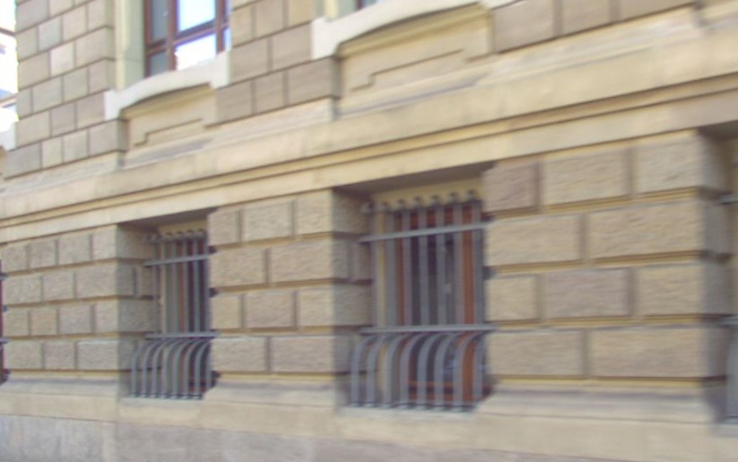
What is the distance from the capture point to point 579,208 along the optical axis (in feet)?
21.1

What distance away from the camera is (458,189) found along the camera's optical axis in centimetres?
781

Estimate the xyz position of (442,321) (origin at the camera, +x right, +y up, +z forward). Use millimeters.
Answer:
(717, -850, 8945)

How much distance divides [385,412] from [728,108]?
363 centimetres

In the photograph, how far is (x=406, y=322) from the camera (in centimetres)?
835

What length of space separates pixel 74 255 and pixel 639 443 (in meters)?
7.02

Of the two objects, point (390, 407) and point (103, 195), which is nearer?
point (390, 407)

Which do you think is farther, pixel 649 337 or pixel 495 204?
pixel 495 204

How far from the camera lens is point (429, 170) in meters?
7.27

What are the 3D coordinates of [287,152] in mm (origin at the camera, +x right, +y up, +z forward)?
(-694, 646, 8261)

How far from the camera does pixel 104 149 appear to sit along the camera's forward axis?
34.4ft

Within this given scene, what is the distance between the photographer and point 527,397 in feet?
21.4

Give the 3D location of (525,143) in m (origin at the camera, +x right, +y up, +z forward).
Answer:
(1.12, 0.59, 6.71)

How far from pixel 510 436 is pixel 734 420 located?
1512mm

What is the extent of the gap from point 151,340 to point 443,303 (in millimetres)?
4160

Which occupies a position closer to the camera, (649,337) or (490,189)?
(649,337)

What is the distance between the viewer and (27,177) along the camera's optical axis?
11.6m

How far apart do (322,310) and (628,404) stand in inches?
113

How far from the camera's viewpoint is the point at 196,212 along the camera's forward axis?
9.25 meters

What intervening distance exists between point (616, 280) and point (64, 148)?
23.6 feet

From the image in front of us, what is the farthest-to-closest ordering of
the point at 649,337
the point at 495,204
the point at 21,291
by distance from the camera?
the point at 21,291
the point at 495,204
the point at 649,337

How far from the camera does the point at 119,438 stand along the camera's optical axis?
9.82 m

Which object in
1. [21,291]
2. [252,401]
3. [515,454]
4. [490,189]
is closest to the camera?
[515,454]
